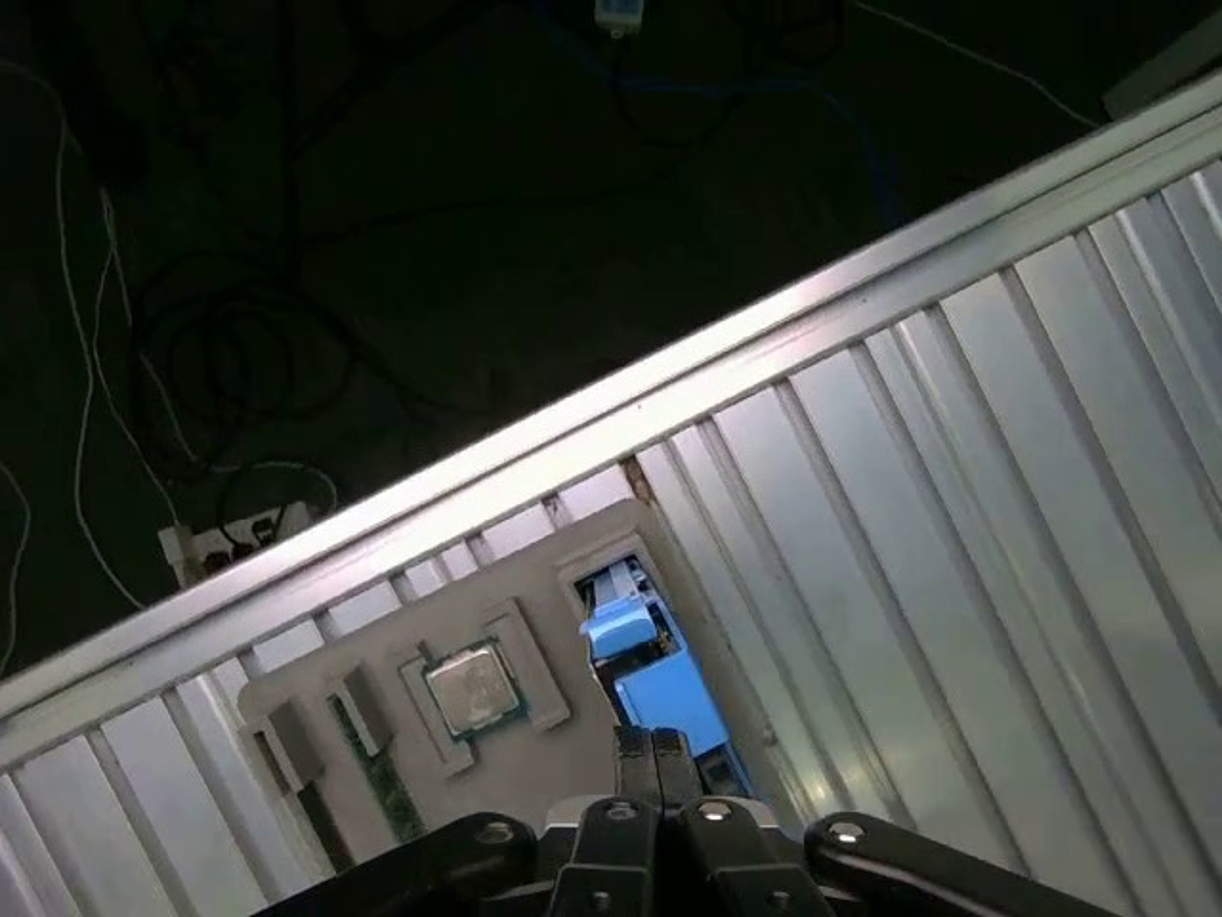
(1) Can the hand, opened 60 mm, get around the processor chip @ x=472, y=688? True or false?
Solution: true
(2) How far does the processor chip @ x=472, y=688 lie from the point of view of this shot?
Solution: about 13.0 in
